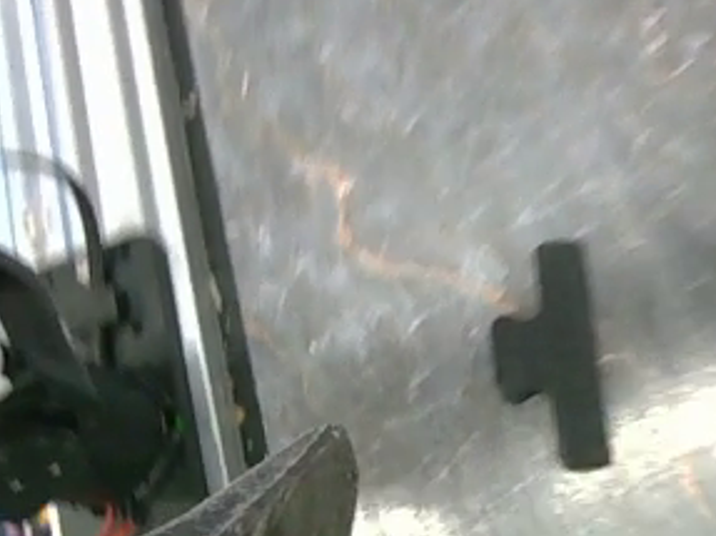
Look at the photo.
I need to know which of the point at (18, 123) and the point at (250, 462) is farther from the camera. the point at (18, 123)
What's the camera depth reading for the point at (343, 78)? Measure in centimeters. 55.4 centimeters
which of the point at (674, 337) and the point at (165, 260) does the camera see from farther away the point at (165, 260)
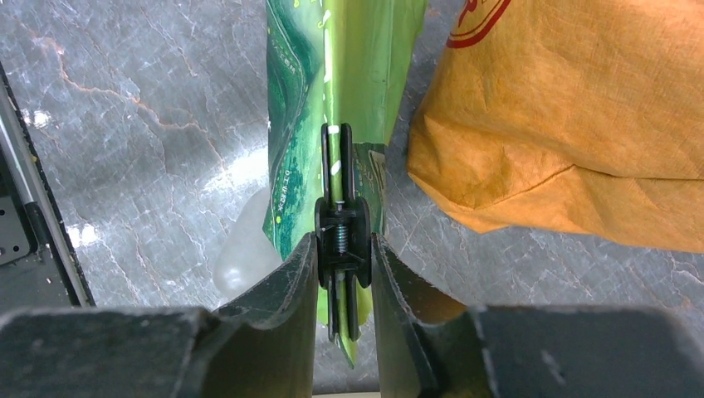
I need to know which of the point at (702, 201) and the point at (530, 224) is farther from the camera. the point at (530, 224)
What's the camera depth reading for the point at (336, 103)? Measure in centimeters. 15.8 centimeters
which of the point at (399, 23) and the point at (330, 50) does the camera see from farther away the point at (399, 23)
